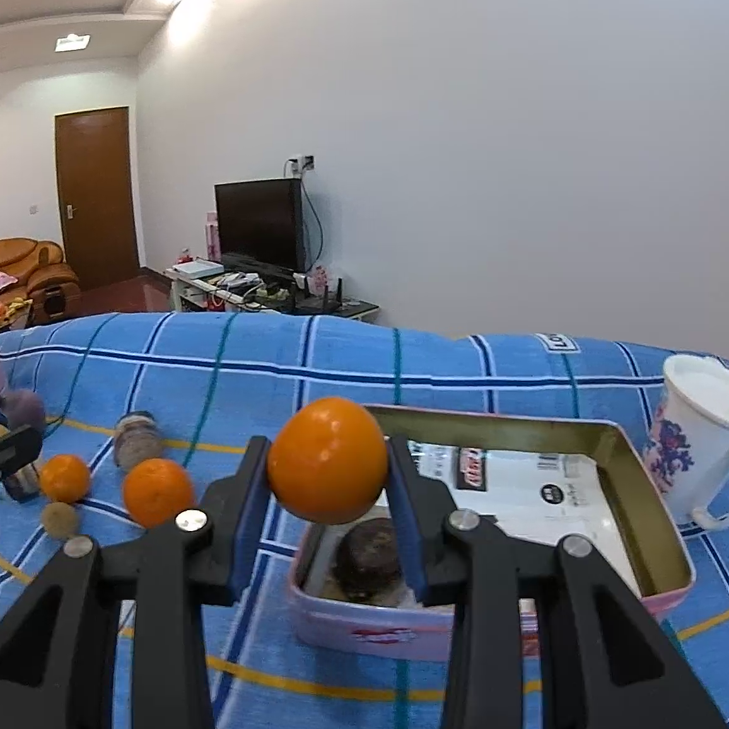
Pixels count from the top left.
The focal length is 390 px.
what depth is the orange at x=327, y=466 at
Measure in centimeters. 9.7 cm.
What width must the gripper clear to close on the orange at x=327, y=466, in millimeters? 33 mm.
